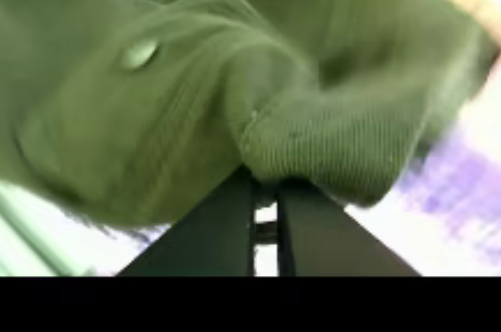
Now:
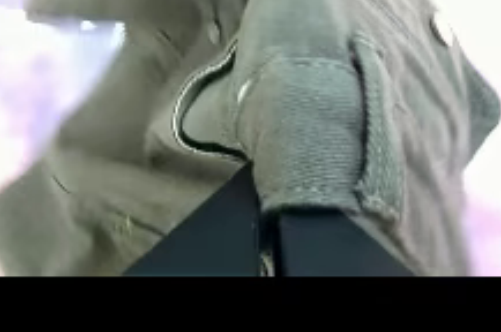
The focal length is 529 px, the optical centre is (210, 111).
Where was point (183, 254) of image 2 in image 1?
on the gripper
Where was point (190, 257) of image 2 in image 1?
on the gripper
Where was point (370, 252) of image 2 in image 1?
on the gripper
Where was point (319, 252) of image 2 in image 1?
on the gripper
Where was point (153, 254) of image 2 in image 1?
on the gripper
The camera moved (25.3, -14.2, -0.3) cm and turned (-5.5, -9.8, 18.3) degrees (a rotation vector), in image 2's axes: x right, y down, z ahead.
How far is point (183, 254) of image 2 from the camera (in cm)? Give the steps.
Match in image 1: it moves with the camera, so can't triangulate
Depth by eye ~ 10.5 cm
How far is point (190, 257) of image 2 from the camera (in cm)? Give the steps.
Match in image 1: it moves with the camera, so can't triangulate
Depth by eye ~ 10.5 cm
